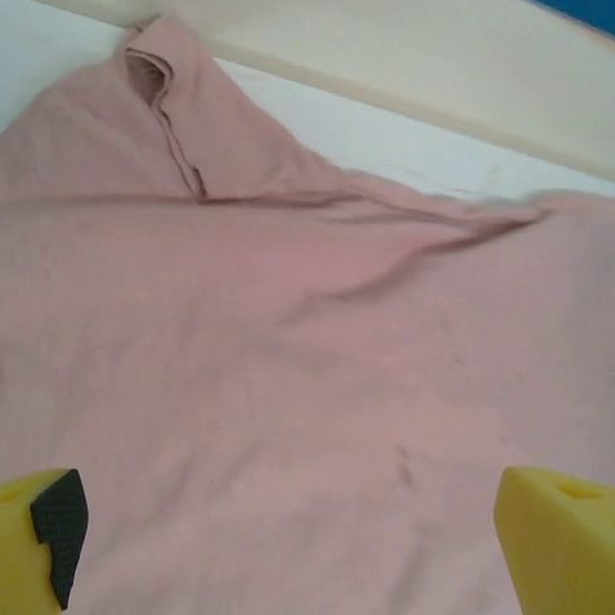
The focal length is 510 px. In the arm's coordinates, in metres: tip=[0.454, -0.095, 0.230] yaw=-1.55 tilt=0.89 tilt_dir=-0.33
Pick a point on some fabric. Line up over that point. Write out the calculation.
Fabric: at (290, 360)
Going straight down, the gripper lands at: (142, 501)
Error right in the picture ~ 0.088 m
Error up in the picture ~ 0.086 m
Picture right, in the arm's axes = (cos(yaw), sin(yaw)) = (cos(-1.55), sin(-1.55)) = (0.021, -1.000)
Picture up, in the arm's axes = (-sin(yaw), cos(yaw)) = (1.000, 0.021)
Move = error right * picture right + error up * picture up = 0.088 * (0.021, -1.000) + 0.086 * (1.000, 0.021) = (0.088, -0.086) m
Target = tip + move = (0.454, -0.095) + (0.088, -0.086) = (0.542, -0.181) m
Distance to move = sqrt(0.088**2 + (-0.086)**2) = 0.123 m
Lined up before the move (within 0.02 m)? 0.123 >= 0.02, so no
